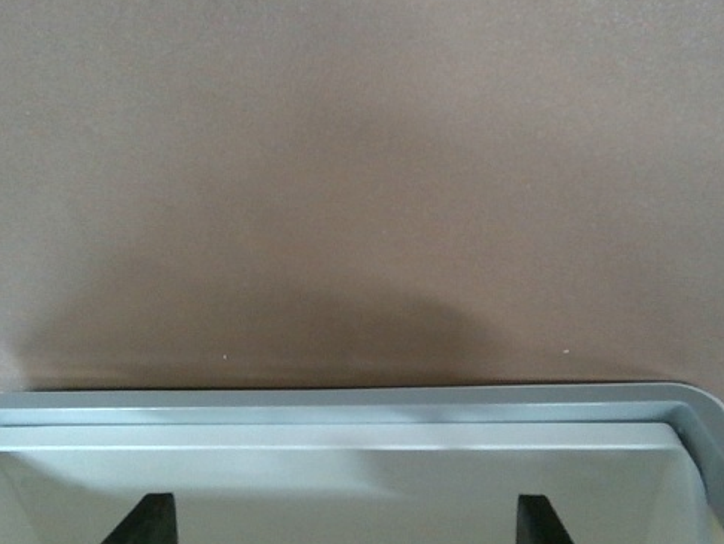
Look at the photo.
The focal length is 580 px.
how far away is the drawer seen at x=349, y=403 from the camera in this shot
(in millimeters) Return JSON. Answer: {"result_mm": 204}
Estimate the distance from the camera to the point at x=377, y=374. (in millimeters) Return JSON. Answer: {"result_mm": 213}
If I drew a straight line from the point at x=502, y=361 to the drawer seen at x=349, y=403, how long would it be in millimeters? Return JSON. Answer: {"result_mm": 57}
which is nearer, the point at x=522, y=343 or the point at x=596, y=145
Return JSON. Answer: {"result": "point at x=596, y=145"}
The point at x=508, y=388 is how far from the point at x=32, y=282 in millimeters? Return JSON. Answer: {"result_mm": 178}
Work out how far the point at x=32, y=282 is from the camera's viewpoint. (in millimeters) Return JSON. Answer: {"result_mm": 214}
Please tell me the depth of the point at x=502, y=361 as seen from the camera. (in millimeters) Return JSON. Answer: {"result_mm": 204}
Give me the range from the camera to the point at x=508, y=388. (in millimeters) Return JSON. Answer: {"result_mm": 205}
